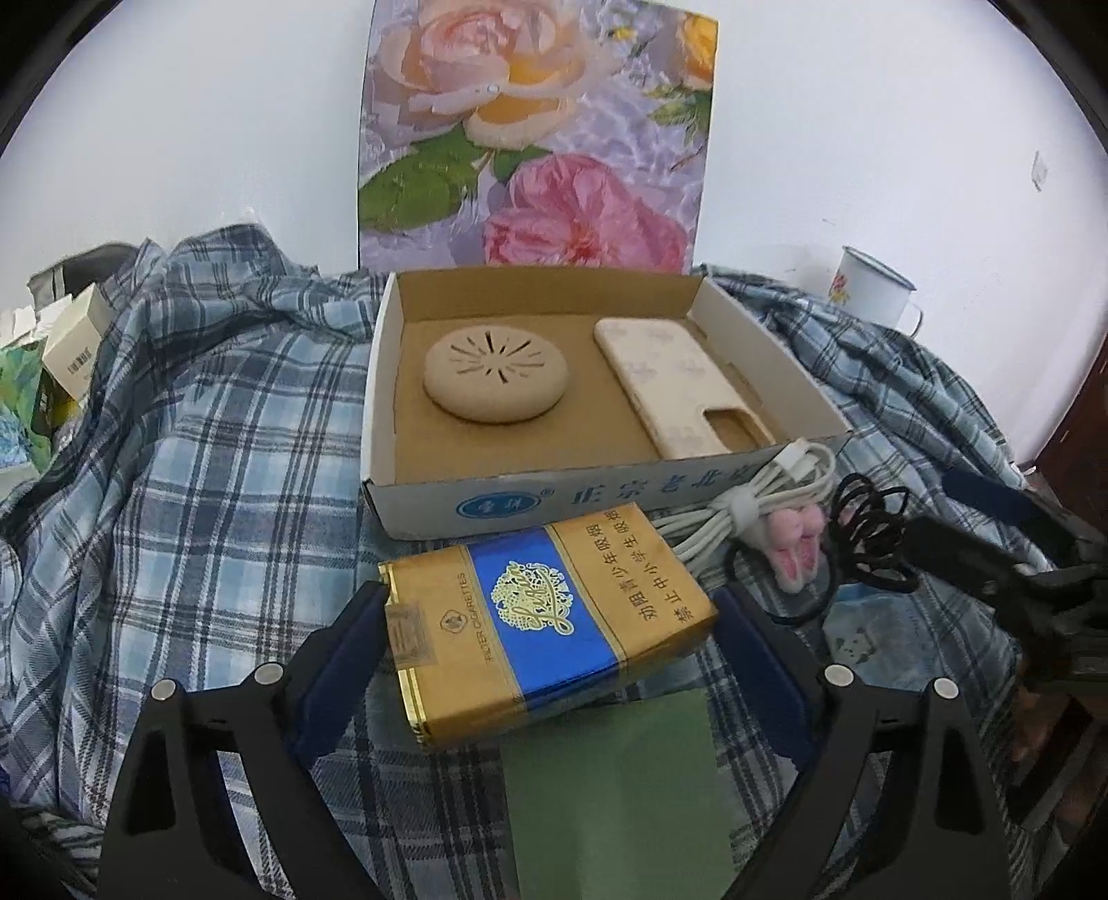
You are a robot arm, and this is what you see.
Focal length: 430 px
Input: In this picture, how far from the camera is the open cardboard box at (444, 506)?
Output: approximately 14.7 centimeters
Input: In this picture, how far from the camera is the green sheet at (617, 790)?
Output: approximately 9.9 centimeters
Input: In this picture, how far from the camera is the cream phone case at (683, 385)?
Output: approximately 23.8 centimeters
Input: In this picture, how far from the camera is the round beige disc at (496, 374)?
Output: approximately 21.5 centimeters
Input: How wide does the hand have to open to take the round beige disc at (496, 374)?
Output: approximately 7.7 centimeters
Input: Between the green sheet at (617, 790) and the cream phone case at (683, 385), how far is it?
Output: approximately 20.8 centimeters
